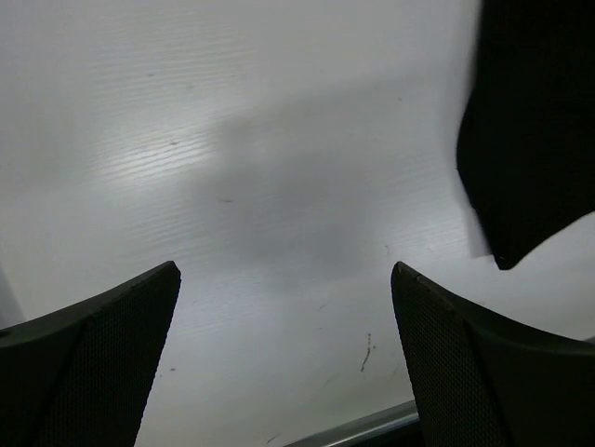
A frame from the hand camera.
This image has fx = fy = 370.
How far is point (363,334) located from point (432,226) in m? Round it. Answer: roughly 0.12m
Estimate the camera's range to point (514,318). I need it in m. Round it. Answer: About 0.37m.
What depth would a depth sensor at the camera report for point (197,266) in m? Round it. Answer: 0.30m from the camera.
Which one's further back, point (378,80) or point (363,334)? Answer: Point (363,334) sits farther back.
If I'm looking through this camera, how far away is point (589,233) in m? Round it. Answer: 0.36m, roughly.
